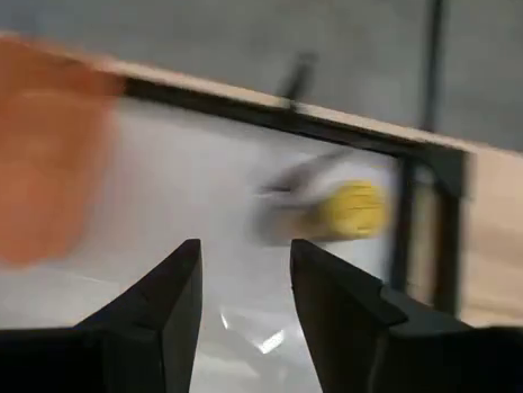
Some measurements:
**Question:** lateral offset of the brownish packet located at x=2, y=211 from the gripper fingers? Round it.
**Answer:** left 23 centimeters

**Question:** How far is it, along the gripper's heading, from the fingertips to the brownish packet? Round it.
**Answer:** 25 centimeters

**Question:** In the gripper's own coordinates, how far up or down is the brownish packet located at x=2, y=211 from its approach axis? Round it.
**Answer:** down 10 centimeters

